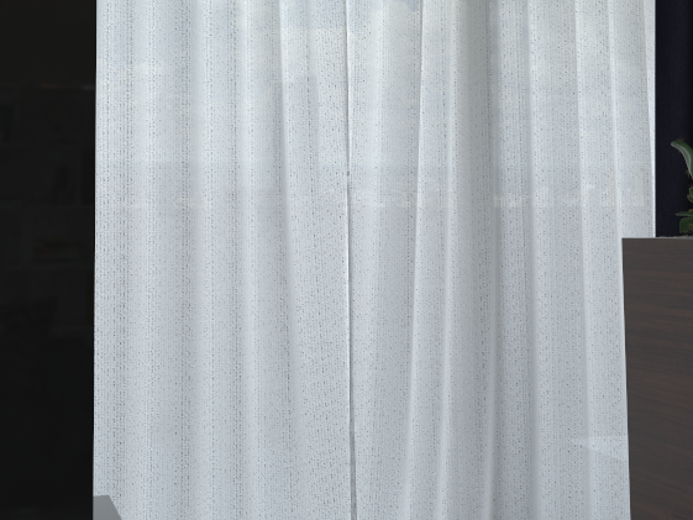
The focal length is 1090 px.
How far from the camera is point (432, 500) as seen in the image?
2.98 meters

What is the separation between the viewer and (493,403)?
3056 mm

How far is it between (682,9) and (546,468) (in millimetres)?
1370

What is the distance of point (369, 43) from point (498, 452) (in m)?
1.17

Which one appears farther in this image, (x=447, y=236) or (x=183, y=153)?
(x=447, y=236)

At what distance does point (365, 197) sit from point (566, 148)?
61 centimetres

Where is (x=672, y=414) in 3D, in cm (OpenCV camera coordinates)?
(64, 30, 219)

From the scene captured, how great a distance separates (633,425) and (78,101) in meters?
1.44

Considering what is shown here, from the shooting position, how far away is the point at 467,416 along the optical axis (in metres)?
3.02

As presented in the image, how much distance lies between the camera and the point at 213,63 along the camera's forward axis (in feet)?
9.19

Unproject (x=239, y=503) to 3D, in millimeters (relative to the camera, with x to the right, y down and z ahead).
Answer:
(-270, 604, 2804)

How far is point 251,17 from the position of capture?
2.82m

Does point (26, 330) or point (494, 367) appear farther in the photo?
point (494, 367)

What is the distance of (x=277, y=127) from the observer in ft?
9.12

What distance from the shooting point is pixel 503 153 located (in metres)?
3.07

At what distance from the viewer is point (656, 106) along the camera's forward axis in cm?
314

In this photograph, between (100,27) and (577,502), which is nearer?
(100,27)

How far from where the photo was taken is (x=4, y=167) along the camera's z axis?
1344mm

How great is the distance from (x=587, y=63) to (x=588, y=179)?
1.11 feet

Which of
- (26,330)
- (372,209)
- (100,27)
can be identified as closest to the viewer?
(26,330)

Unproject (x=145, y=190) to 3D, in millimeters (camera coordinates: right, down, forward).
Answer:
(-511, -175, 2755)

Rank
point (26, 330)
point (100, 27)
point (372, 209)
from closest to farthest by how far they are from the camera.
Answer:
point (26, 330)
point (100, 27)
point (372, 209)

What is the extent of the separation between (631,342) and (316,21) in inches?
46.8
